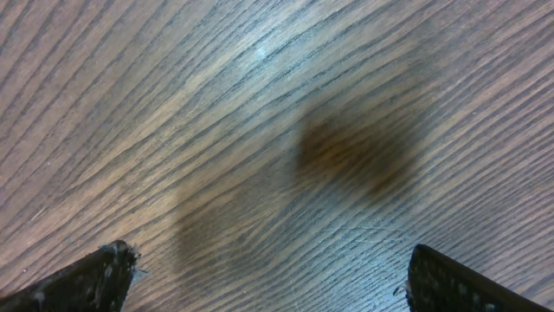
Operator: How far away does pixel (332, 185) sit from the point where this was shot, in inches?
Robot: ~5.1 inches
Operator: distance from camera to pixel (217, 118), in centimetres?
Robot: ~13.1 centimetres
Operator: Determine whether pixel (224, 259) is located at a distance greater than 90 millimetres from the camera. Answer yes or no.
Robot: yes
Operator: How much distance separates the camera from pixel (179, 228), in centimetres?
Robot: ~14.3 centimetres
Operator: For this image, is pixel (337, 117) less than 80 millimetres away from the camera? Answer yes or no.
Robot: no
